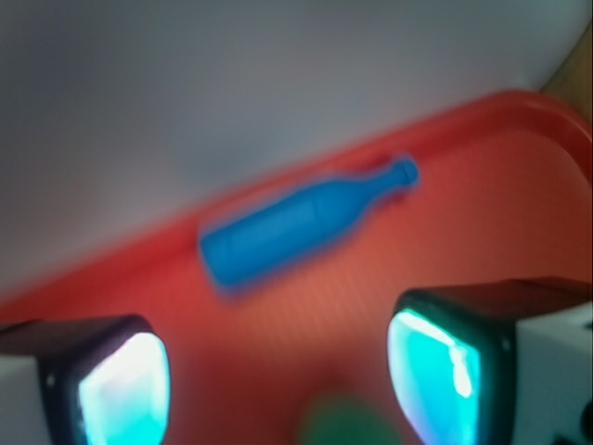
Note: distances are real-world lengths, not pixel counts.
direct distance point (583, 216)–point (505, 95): 8cm
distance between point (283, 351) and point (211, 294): 5cm
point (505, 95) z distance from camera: 18cm
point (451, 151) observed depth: 17cm
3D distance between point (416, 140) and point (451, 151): 2cm
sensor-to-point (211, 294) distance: 16cm
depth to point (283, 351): 15cm
